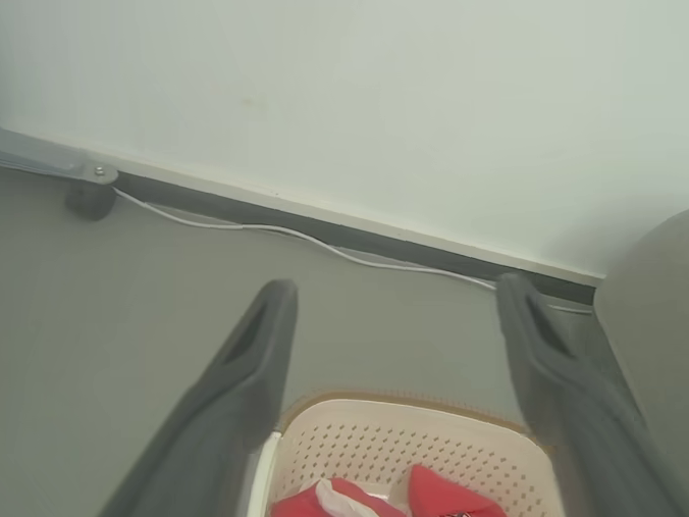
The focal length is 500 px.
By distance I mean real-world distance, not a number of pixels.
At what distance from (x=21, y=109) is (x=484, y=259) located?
0.767 metres

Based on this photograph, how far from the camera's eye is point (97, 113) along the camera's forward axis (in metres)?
0.766

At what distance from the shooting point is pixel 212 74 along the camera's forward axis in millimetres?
708

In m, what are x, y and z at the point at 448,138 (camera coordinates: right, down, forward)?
(0.161, -0.183, 0.738)

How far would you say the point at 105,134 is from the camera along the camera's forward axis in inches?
31.05

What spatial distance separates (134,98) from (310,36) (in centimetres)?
27.6

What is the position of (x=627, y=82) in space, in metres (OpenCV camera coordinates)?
(0.399, -0.250, 0.648)

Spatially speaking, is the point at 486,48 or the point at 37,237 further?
the point at 37,237

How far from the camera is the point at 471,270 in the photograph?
0.903 m

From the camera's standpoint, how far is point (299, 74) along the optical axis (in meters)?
0.696

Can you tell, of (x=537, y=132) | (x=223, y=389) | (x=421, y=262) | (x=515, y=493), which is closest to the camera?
(x=223, y=389)

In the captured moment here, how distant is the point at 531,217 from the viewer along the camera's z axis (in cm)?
82.6

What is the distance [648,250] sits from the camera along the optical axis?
662 millimetres

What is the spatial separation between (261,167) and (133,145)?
0.195 m

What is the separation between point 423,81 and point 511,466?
50.6 cm

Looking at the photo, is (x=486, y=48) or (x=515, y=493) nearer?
(x=515, y=493)

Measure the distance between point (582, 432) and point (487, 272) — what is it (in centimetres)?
86.7

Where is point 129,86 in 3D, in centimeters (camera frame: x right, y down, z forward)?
(-29.8, -24.3, 73.1)

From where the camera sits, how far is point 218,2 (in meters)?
0.641

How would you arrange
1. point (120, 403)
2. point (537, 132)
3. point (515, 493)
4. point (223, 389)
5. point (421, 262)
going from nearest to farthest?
point (223, 389)
point (515, 493)
point (120, 403)
point (537, 132)
point (421, 262)

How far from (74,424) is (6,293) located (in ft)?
0.711

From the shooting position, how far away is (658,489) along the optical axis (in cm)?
5.7

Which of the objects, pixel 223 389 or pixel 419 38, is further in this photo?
pixel 419 38
